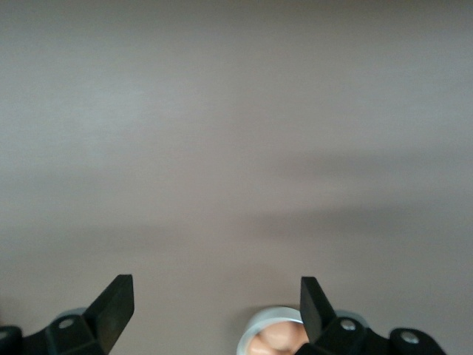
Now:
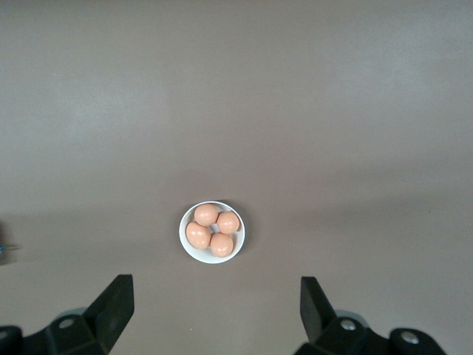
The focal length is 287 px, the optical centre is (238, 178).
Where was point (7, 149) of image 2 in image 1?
[17, 215]
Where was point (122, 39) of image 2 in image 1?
[189, 85]
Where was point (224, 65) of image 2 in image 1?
[326, 132]
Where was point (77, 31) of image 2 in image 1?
[129, 70]
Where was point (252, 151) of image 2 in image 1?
[349, 247]
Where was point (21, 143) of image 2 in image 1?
[37, 209]
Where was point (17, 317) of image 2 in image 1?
out of view
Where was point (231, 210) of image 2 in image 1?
hidden
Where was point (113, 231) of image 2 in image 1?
[148, 331]
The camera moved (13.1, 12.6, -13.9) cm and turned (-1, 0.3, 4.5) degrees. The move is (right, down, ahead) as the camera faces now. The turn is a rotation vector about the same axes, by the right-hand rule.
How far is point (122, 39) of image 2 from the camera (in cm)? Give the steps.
In image 1: (189, 85)
Lens distortion: small
With the camera's turn undone = (189, 85) rotated by (1, -0.3, -4.5) degrees = (180, 84)
Shift in x = 180 − 122 = 58 px
Pixels from centre = 180 − 238 = -58 px
Depth = (focal length × move right − pixels from centre × move ahead) ÷ shift = (287 × 13.1 − (-58) × (-13.9)) ÷ 58 = (3759.7 − 806.2) ÷ 58 = 2953.5 ÷ 58 = 50.9 cm
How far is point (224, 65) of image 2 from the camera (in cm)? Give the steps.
In image 1: (326, 132)
Lens distortion: small
With the camera's turn undone = (326, 132) rotated by (1, -0.3, -4.5) degrees = (321, 120)
Shift in x = 321 − 224 = 97 px
Pixels from centre = 321 − 238 = 83 px
Depth = (focal length × move right − pixels from centre × move ahead) ÷ shift = (287 × 13.1 − 83 × (-13.9)) ÷ 97 = (3759.7 − (-1153.7)) ÷ 97 = 4913.4 ÷ 97 = 50.7 cm
